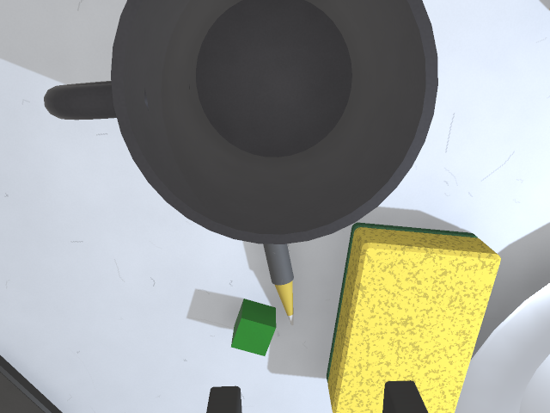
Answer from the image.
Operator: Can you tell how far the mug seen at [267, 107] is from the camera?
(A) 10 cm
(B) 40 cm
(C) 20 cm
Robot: (C) 20 cm
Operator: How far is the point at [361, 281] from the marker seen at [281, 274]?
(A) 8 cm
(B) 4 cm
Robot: (B) 4 cm
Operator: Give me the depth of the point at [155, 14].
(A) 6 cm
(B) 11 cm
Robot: (B) 11 cm
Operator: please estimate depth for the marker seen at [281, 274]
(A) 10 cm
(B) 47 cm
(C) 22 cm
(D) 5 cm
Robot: (C) 22 cm
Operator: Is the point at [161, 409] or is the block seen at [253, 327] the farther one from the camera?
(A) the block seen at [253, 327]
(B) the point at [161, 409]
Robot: (B) the point at [161, 409]
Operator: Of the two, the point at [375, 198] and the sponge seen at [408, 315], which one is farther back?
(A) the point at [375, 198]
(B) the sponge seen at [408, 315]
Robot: (B) the sponge seen at [408, 315]
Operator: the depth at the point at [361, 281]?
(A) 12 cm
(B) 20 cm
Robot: (B) 20 cm
